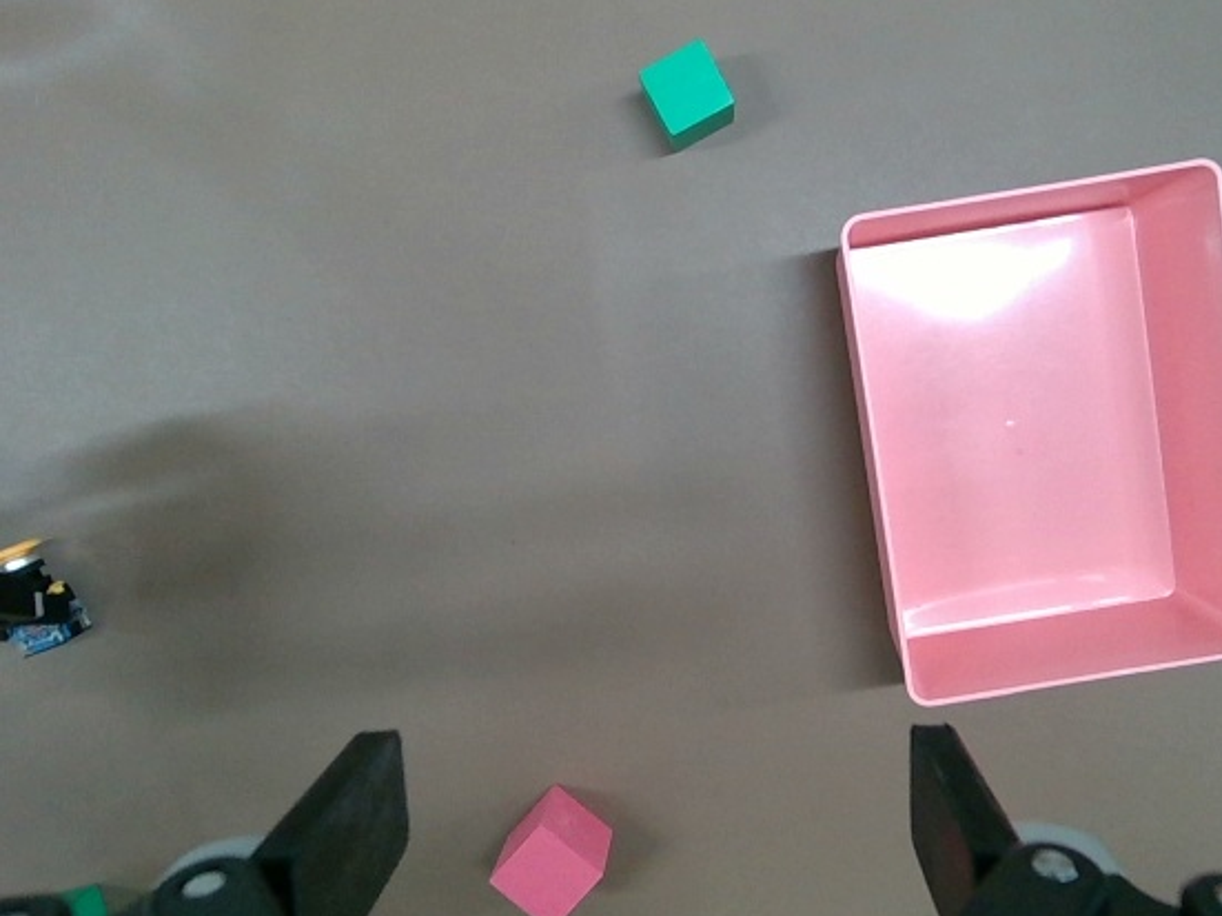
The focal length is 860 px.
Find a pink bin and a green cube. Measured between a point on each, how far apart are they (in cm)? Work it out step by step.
Pink bin: at (1032, 200), depth: about 56.2 cm
Green cube: at (688, 94), depth: about 57.5 cm
Gap across the image: about 23.8 cm
Depth gap = 57.5 - 56.2 = 1.3 cm
Distance = sqrt(gap across the image^2 + depth gap^2) = sqrt(23.8^2 + 1.3^2) = 23.8 cm
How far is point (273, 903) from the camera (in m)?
0.102
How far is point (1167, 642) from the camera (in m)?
0.589
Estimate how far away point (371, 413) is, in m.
0.646
